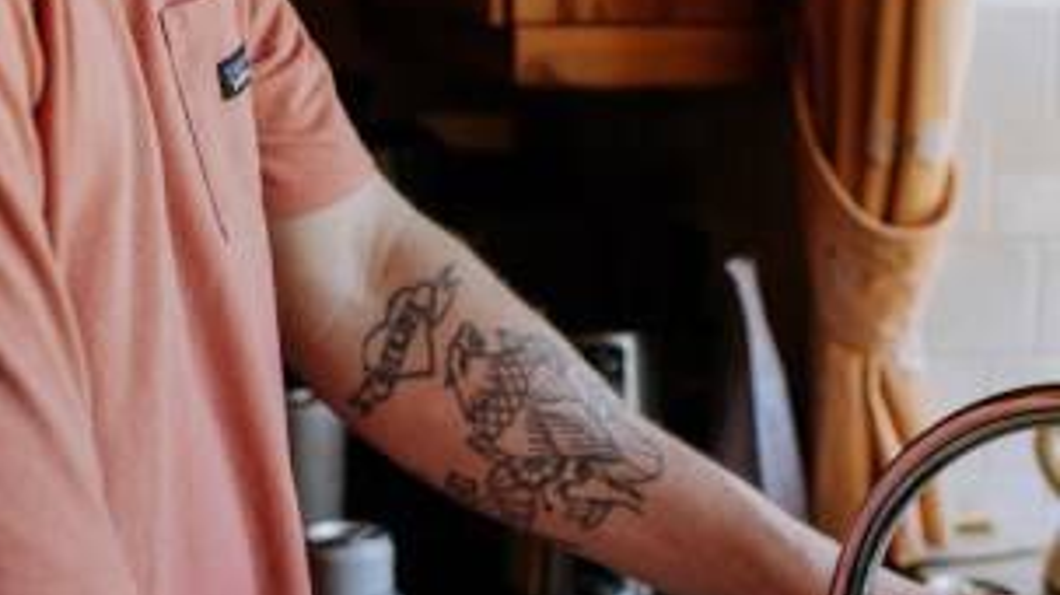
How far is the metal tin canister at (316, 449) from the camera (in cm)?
191.5
